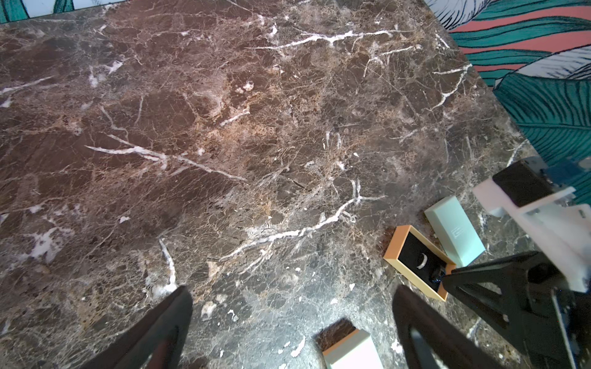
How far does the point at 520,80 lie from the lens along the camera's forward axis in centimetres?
43.0

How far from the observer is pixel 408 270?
0.25 metres

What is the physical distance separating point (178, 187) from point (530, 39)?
0.66 meters

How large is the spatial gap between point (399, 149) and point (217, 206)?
0.28 meters

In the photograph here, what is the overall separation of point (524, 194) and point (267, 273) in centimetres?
24.3

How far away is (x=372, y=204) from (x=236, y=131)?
206 mm

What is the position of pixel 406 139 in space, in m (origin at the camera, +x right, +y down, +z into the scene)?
(0.188, -0.060, 0.334)

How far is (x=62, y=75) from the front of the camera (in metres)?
0.24

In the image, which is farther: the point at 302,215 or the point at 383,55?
the point at 383,55

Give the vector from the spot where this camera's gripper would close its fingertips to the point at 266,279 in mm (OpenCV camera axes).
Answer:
(-26, 54, 136)

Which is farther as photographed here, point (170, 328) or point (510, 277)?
point (510, 277)

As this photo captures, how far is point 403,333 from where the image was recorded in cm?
8.8

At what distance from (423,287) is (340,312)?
11.1 cm

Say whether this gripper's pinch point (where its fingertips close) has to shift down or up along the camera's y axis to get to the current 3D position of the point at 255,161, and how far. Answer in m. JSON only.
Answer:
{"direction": "up", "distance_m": 0.072}

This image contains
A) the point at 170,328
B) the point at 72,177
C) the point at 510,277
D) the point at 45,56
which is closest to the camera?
the point at 170,328

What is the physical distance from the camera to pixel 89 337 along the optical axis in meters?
0.18

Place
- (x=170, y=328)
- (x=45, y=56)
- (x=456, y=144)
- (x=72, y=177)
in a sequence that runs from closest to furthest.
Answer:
(x=170, y=328) < (x=72, y=177) < (x=45, y=56) < (x=456, y=144)

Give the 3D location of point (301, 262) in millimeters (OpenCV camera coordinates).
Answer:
(14, 92, 245)

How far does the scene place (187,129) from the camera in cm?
25.4

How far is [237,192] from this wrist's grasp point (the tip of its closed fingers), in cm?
16.9

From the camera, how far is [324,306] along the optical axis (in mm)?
238

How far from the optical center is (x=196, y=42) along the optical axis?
289mm

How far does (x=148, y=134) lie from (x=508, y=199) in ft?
1.19

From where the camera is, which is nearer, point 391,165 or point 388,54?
point 391,165

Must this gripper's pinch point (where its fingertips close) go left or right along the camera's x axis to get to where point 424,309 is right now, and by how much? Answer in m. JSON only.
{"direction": "right", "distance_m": 0.049}

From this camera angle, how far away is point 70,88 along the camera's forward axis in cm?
23.5

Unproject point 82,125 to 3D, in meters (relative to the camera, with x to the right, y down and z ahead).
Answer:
(-0.228, -0.055, 0.227)
